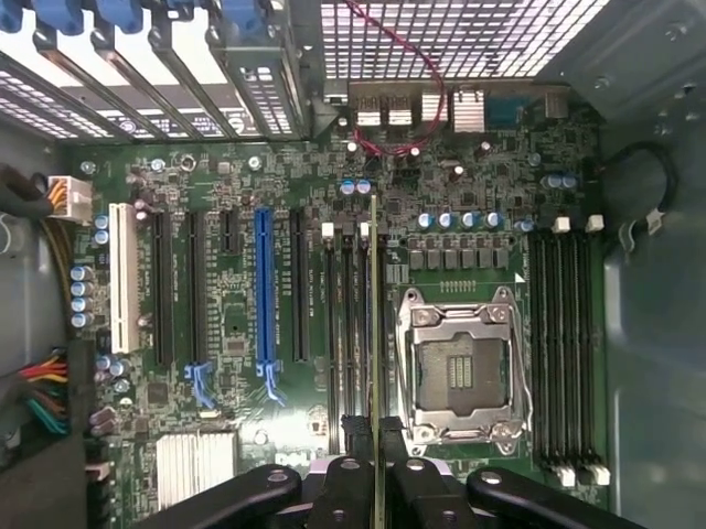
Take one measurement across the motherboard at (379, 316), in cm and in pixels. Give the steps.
Actual span: about 31.6 cm
Edges: (79, 330), (601, 306)
Span in pixels = sqrt((601 - 79)^2 + (330 - 306)^2) = 523 px
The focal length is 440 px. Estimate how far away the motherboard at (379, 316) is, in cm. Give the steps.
Depth = focal length * actual span / span in pixels = 440 * 31.6 / 523 = 26.6 cm
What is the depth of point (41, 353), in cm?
23.7
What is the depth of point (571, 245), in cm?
26.2
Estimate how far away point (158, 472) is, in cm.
24.9
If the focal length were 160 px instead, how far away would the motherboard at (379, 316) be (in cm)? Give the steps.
Depth = focal length * actual span / span in pixels = 160 * 31.6 / 523 = 9.7 cm
